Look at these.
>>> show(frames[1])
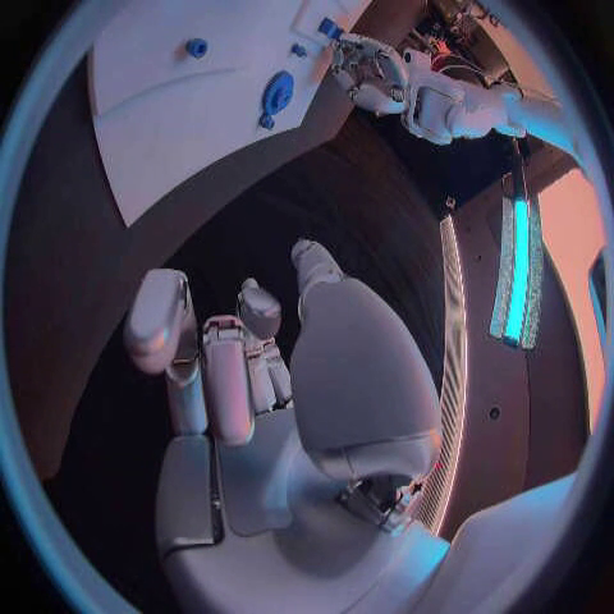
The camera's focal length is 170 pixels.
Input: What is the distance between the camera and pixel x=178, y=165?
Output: 14.8 cm
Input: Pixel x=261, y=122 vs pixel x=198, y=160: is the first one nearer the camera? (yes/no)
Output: No
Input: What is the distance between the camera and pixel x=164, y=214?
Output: 18.0 cm
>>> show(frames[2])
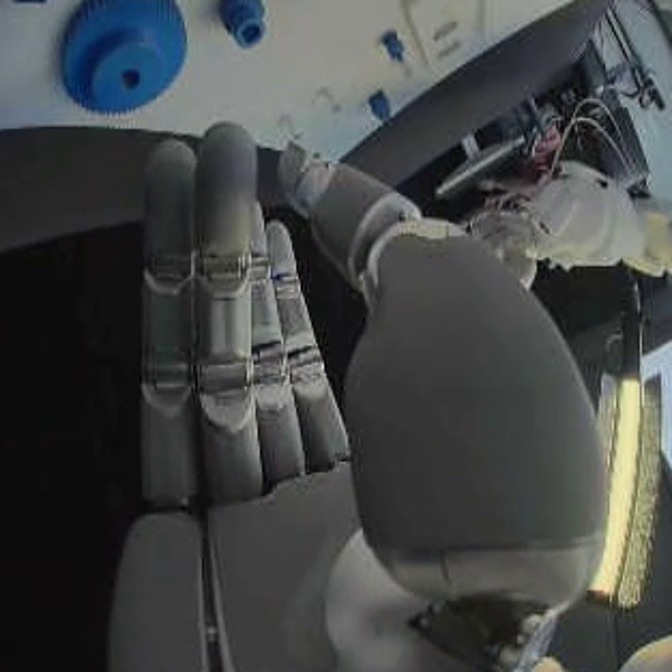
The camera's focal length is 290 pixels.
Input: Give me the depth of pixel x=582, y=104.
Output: 40.1 cm
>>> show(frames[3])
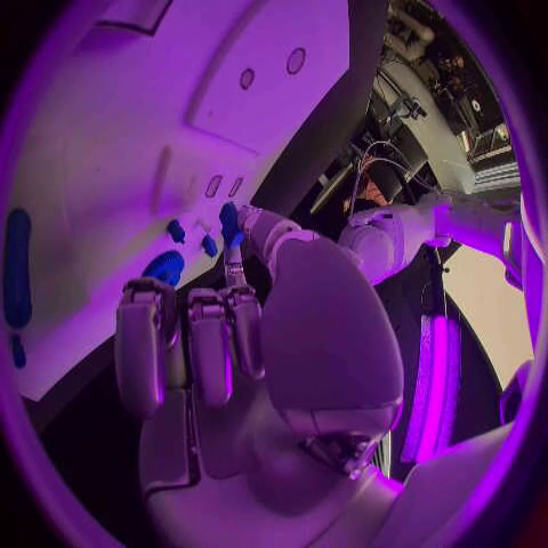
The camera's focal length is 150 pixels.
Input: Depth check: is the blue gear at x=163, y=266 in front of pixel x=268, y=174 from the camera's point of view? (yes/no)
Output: Yes
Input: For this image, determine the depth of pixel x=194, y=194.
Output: 12.5 cm
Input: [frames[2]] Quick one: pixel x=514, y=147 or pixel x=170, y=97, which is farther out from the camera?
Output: Pixel x=514, y=147
